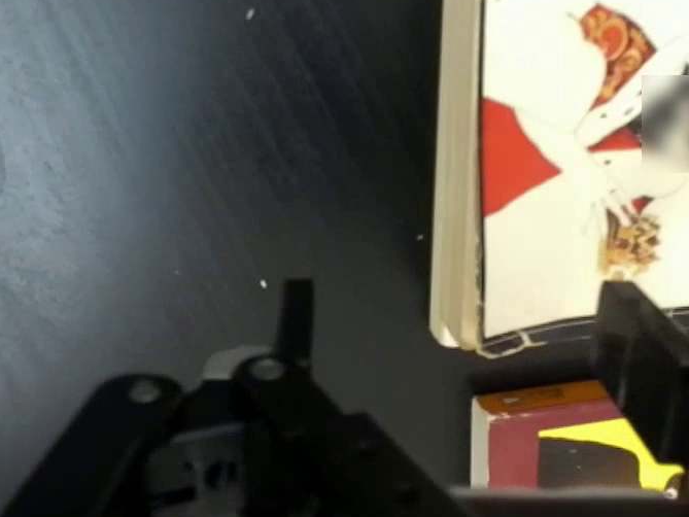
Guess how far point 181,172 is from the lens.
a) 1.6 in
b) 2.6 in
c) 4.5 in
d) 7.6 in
d
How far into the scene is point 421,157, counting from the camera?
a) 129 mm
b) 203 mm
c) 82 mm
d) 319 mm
b
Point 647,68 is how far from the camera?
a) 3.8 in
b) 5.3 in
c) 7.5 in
c
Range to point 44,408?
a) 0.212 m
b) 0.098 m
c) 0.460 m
a
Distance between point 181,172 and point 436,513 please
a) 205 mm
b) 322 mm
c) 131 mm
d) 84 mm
c
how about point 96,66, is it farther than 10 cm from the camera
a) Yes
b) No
a
